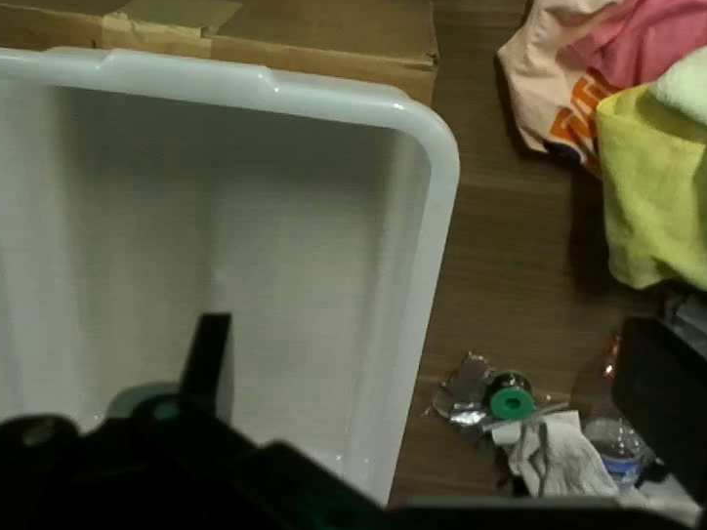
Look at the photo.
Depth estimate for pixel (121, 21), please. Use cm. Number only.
41.3
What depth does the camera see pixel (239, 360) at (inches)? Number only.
21.0
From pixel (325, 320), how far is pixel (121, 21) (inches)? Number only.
9.4
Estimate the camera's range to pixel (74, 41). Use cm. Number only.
41.4
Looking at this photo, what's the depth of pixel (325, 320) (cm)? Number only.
51.0
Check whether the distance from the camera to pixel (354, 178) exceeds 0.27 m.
Yes.
